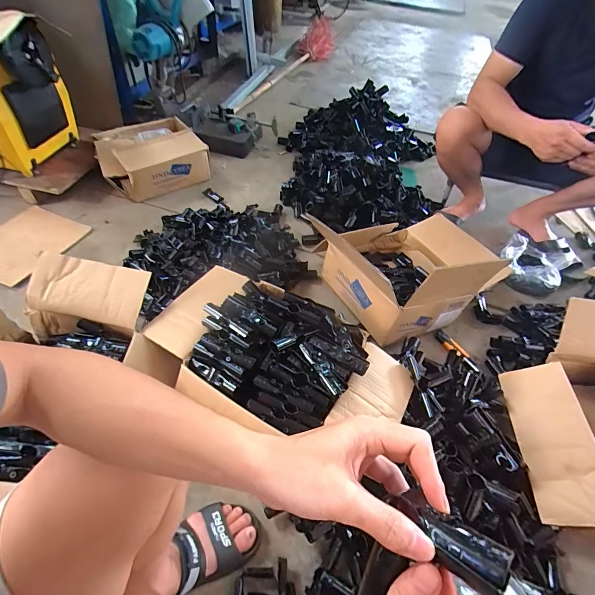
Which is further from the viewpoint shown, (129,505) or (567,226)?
(567,226)

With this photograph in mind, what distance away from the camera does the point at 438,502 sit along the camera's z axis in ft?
0.774

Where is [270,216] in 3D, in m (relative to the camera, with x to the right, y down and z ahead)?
(-0.094, -0.289, 1.220)

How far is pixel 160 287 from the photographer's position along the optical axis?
3.154 feet

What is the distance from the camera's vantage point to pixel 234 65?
2.065 metres

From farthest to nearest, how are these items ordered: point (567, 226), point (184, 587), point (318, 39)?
point (318, 39) > point (567, 226) > point (184, 587)

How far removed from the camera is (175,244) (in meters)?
1.034

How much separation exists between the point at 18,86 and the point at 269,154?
0.902 m

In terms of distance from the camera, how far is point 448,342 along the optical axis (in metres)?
0.964

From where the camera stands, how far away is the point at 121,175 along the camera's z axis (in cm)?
117.4

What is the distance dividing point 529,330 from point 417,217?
576 millimetres

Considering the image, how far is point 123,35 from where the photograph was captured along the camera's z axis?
1520 mm

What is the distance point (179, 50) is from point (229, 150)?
0.416 metres

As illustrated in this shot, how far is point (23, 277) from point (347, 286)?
969 mm

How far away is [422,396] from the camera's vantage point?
73.4 cm

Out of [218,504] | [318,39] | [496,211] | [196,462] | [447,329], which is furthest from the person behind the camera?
[318,39]

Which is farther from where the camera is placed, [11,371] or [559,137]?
[559,137]

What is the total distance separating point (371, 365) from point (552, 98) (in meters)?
0.960

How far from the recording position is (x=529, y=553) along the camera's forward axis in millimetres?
621

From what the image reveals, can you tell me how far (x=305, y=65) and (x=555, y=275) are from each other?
6.393ft

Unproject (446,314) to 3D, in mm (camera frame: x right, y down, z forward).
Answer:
(396, 45, 914)

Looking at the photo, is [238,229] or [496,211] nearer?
[238,229]

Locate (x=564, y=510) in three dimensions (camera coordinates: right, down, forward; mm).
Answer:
(510, 405, 654)
